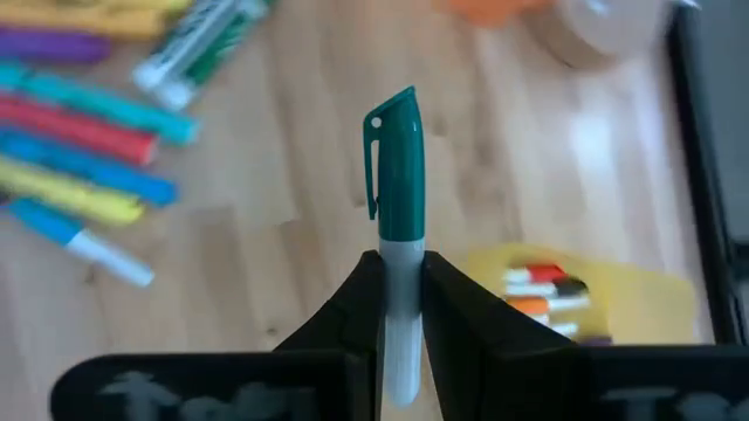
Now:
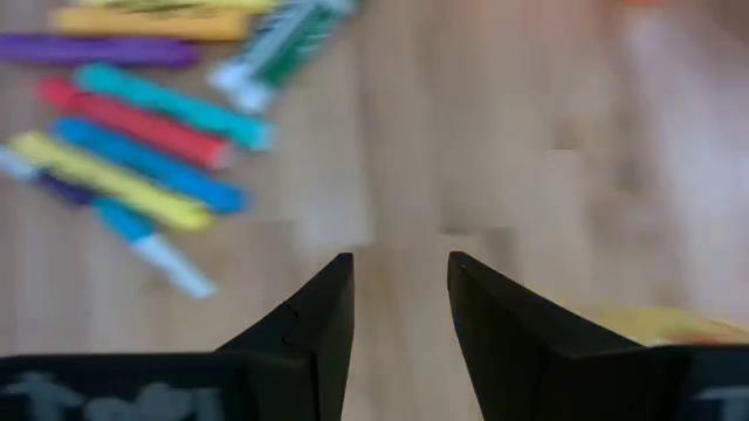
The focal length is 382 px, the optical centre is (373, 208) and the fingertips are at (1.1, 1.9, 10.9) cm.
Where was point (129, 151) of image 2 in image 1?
[49, 152]
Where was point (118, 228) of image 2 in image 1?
[43, 228]
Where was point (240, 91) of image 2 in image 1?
[164, 90]
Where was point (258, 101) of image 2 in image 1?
[182, 98]
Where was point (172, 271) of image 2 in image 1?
[110, 264]
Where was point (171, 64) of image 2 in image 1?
[84, 61]
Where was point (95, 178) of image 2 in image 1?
[10, 180]
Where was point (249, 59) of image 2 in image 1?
[171, 58]
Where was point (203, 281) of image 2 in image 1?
[143, 271]
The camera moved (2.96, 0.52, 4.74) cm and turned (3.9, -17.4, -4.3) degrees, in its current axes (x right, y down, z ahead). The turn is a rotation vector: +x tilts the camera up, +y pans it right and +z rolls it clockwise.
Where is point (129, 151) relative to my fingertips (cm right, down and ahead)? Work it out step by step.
Match in image 1: (49, 152)
Lens distortion: small
Without the rotation = (49, 152) rotated by (-3.9, 17.4, 4.3) degrees = (216, 170)
Parallax in x = 216 - 129 = 87 px
Pixels from centre = 216 - 373 = -157 px
Depth = (focal length * move right - pixels from centre * move ahead) / parallax = (382 * 2.96 - (-157) * 4.74) / 87 = (1130.72 - (-744.18)) / 87 = 1874.9 / 87 = 21.6 cm
Right of the camera ≈ -14.0 cm
Down from the camera ≈ -3.3 cm
From the fingertips = (right, down, depth) - fingertips = (-14.0, -3.3, 21.6) - (1.1, 1.9, 10.9) = (-15.1, -5.2, 10.7) cm
Between the fingers? no
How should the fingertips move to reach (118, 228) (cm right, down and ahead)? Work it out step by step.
Match in image 1: (43, 228)
Lens distortion: small
Without the rotation = (43, 228) rotated by (-3.9, 17.4, 4.3) degrees = (205, 232)
Parallax in x = 205 - 118 = 87 px
Pixels from centre = 205 - 373 = -168 px
Depth = (focal length * move right - pixels from centre * move ahead) / parallax = (382 * 2.96 - (-168) * 4.74) / 87 = (1130.72 - (-796.32)) / 87 = 1927.04 / 87 = 22.1 cm
Right of the camera ≈ -14.9 cm
Down from the camera ≈ 1.2 cm
From the fingertips = (right, down, depth) - fingertips = (-14.9, 1.2, 22.1) - (1.1, 1.9, 10.9) = (-16.0, -0.7, 11.2) cm
Between the fingers? no
